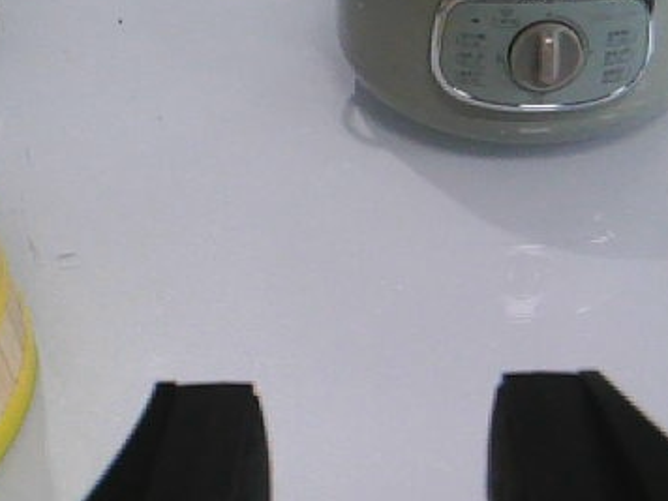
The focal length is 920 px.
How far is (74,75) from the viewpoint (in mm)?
666

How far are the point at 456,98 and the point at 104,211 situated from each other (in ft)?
0.722

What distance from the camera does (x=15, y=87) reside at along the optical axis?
2.165 feet

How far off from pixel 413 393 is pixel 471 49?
19.1 cm

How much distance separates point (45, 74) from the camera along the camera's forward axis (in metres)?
0.670

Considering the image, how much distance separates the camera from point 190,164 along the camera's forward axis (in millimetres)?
584

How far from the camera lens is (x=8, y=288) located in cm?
44.5

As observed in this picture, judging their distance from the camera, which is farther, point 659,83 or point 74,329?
point 659,83

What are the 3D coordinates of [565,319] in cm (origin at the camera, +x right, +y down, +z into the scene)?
(11.8, 3.5, 47.2)

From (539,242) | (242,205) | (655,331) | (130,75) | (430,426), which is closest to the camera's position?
(430,426)

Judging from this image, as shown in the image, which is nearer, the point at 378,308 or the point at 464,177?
the point at 378,308

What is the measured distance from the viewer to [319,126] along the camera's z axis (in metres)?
0.606

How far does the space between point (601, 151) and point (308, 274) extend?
0.674 feet

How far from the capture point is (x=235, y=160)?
585 mm

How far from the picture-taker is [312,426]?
0.435 meters

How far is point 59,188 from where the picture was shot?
0.574 metres

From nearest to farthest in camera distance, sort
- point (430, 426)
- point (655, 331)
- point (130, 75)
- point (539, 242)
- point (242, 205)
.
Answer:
1. point (430, 426)
2. point (655, 331)
3. point (539, 242)
4. point (242, 205)
5. point (130, 75)

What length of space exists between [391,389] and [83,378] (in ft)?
0.498

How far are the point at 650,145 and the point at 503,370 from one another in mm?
208

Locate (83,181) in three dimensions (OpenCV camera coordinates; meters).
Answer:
(-0.155, -0.043, 0.578)

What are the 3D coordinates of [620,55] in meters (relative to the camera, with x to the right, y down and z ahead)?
(0.157, -0.107, 0.500)

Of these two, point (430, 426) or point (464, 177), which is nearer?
point (430, 426)

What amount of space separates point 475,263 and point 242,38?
29.1 centimetres
